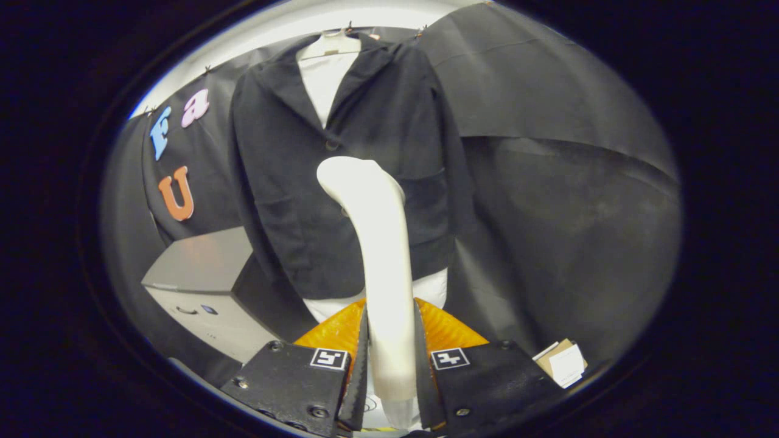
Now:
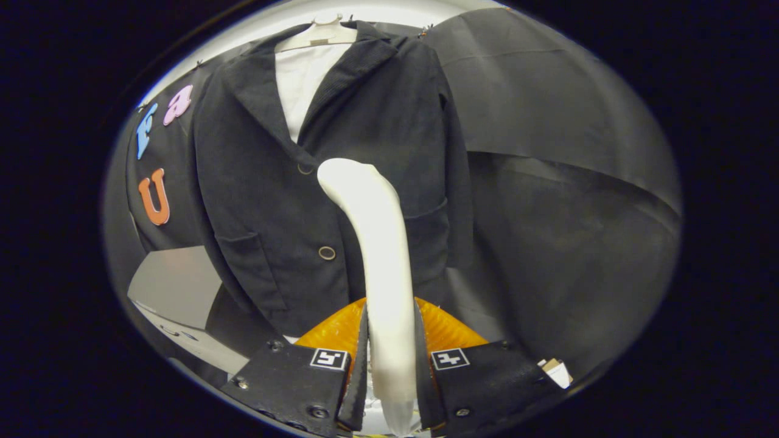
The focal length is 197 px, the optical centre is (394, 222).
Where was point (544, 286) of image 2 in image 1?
[549, 258]
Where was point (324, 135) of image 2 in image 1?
[345, 122]
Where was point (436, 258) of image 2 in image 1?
[439, 218]
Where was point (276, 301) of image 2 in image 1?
[302, 260]
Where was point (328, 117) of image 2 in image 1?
[348, 109]
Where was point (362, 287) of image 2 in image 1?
hidden
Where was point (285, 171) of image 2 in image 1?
[317, 147]
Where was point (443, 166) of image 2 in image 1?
[437, 142]
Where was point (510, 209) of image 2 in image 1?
[509, 185]
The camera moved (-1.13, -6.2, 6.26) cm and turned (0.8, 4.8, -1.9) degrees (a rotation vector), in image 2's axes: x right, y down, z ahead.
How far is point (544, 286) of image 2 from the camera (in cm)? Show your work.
Match in image 1: (549, 258)
Lens distortion: too large to triangulate
Depth by eye: about 37.6 cm
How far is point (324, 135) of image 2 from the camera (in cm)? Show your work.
Match in image 1: (345, 122)
Lens distortion: too large to triangulate
Depth by eye: about 18.3 cm
